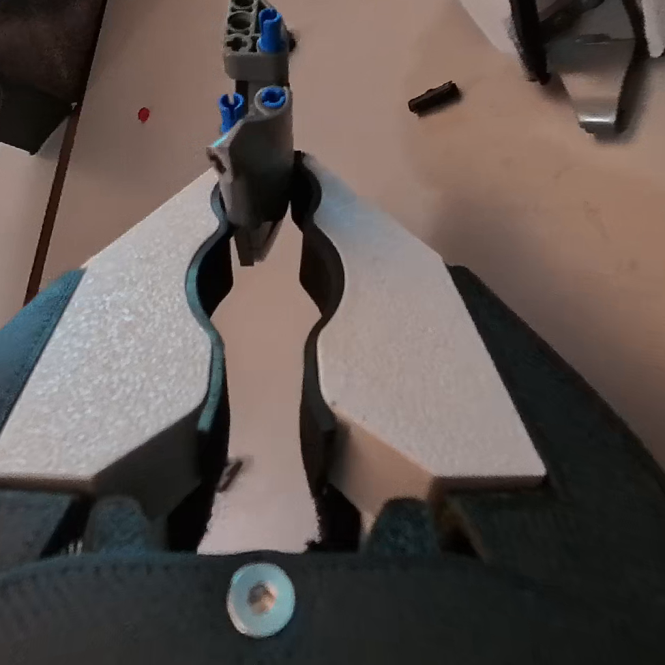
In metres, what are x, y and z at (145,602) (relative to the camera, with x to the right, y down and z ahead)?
(-0.017, 0.023, 0.054)

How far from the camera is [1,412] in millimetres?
69

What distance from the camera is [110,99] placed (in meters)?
0.33

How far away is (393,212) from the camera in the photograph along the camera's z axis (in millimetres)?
183

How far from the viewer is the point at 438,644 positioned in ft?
0.18

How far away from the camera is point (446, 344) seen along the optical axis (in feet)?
0.28

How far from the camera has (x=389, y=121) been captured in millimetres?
188

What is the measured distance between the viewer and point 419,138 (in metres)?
0.18

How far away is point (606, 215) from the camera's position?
0.14m

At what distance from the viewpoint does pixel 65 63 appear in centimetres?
35.7
